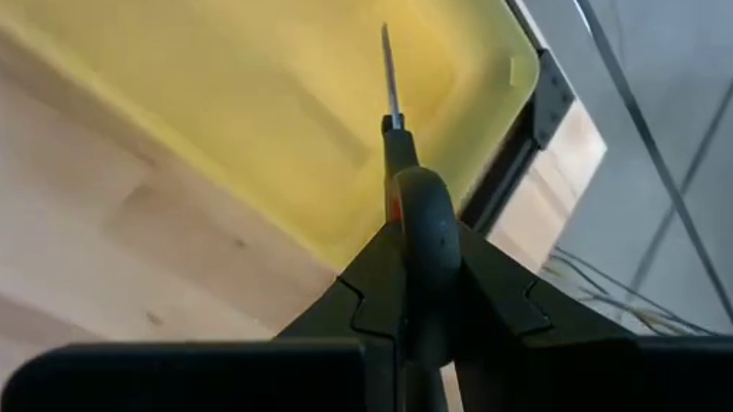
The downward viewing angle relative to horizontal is 55 deg.
